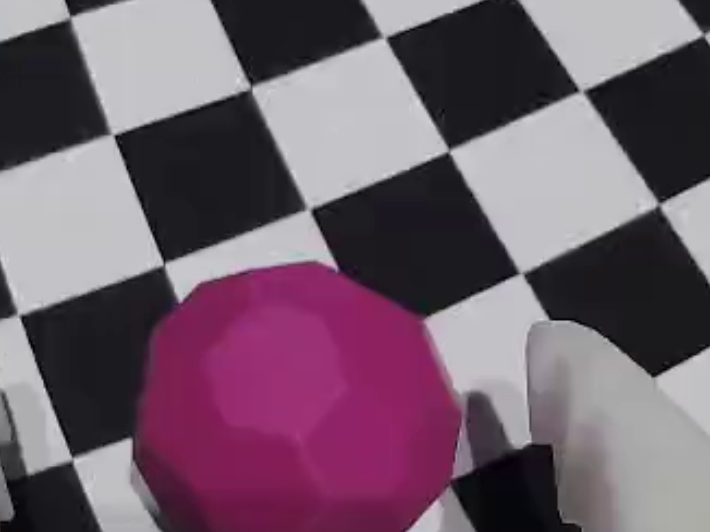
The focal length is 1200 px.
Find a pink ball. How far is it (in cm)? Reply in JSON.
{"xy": [299, 421], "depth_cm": 10.6}
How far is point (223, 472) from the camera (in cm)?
10.7
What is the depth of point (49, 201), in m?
0.150
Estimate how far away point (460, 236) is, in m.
0.151
